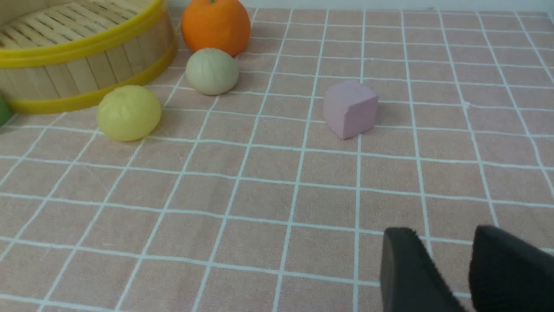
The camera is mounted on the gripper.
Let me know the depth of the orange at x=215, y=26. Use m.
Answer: 0.423
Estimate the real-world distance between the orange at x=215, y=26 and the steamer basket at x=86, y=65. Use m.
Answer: 0.135
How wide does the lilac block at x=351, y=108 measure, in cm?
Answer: 5.1
